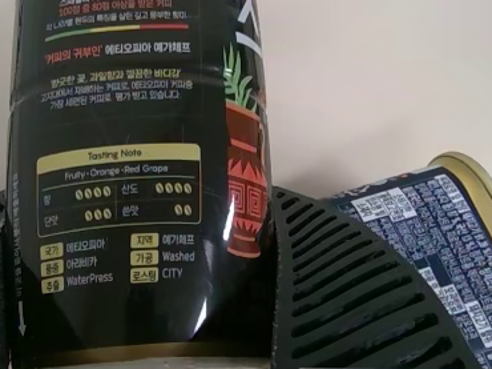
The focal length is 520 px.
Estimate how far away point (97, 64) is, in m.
0.10
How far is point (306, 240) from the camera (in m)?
0.10
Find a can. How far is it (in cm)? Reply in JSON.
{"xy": [138, 224], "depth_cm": 9.6}
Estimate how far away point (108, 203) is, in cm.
9.7
